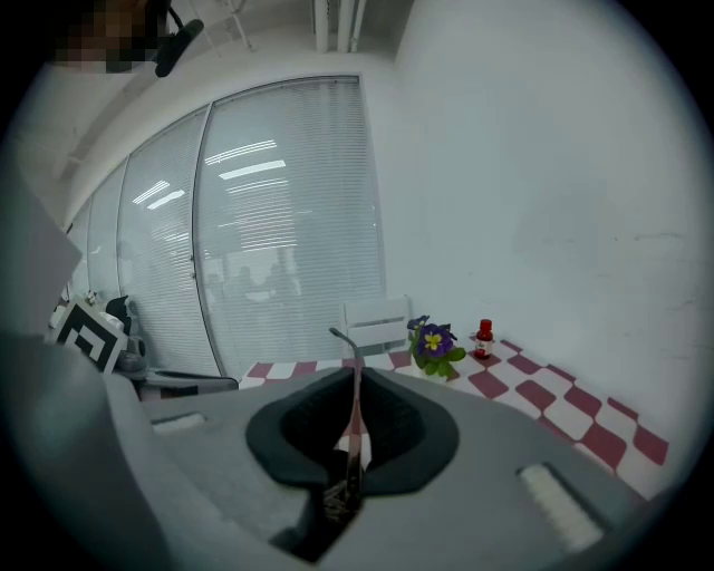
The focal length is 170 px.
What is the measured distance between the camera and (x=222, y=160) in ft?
2.291

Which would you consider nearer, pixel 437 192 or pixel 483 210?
pixel 483 210

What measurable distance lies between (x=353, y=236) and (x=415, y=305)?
0.496 metres

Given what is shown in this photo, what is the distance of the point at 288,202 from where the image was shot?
789mm

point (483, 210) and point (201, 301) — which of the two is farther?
point (201, 301)

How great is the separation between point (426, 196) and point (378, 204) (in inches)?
10.22

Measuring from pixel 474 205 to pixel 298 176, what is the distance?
833 mm

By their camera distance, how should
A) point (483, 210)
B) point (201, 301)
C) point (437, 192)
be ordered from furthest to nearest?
point (201, 301)
point (437, 192)
point (483, 210)

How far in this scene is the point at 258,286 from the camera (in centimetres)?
82.8

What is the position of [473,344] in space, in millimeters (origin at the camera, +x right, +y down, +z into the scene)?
(353, 182, 448)

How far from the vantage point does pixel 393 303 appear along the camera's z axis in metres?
0.855

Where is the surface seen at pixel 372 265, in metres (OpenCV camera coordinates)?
(0.068, -0.102, 0.882)

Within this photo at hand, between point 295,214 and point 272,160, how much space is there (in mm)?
360

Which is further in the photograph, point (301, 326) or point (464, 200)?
point (301, 326)

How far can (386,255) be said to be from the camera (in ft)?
2.791

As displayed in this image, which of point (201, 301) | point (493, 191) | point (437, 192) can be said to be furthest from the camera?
point (201, 301)

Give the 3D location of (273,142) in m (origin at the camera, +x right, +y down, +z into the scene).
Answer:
(-0.482, -0.811, 0.725)

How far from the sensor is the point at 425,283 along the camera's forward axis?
2.907ft

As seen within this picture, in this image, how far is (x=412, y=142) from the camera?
781 millimetres

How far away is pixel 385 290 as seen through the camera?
0.874m

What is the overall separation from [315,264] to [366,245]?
0.929 feet

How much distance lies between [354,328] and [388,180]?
2.603ft

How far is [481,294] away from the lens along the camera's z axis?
1.768 feet
